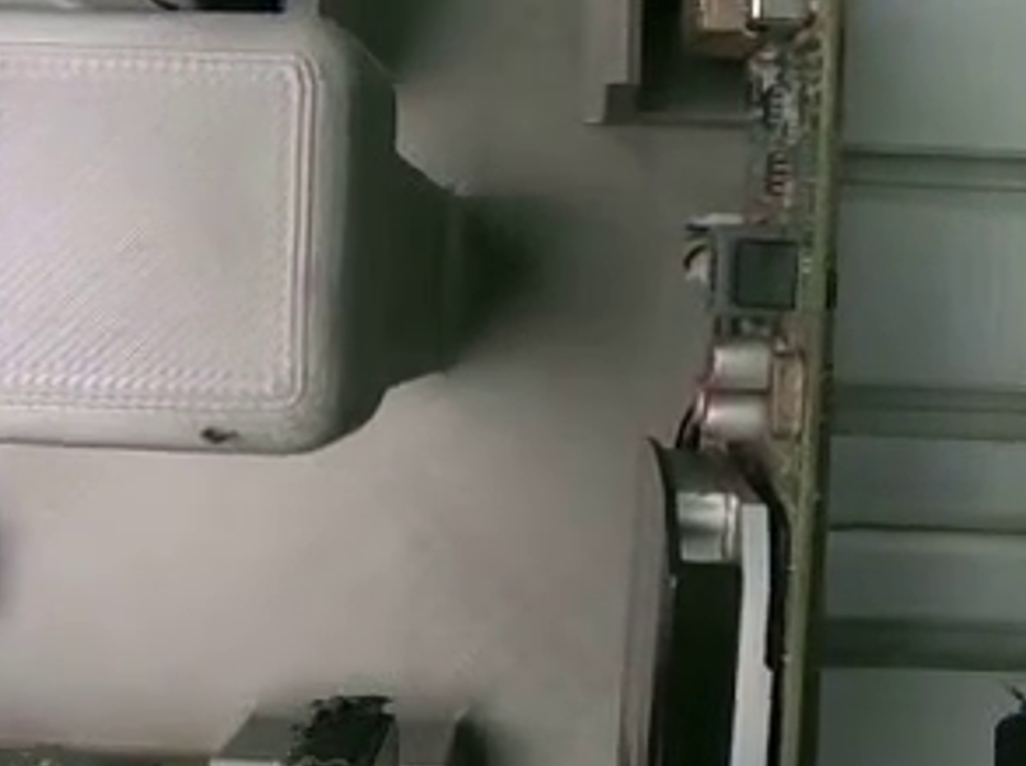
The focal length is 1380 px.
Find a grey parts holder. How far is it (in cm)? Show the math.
Pixel: (190, 253)
Edges: (186, 447), (201, 17)
Span in pixels = √((201 - 186)² + (447 - 17)²) = 430 px
Real span ≈ 2.8 cm
Distance = focal length · real span / span in pixels = 1380 · 2.8 / 430 = 9.0 cm
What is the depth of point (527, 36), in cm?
22.9
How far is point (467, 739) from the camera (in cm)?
23.1
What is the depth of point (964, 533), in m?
0.235
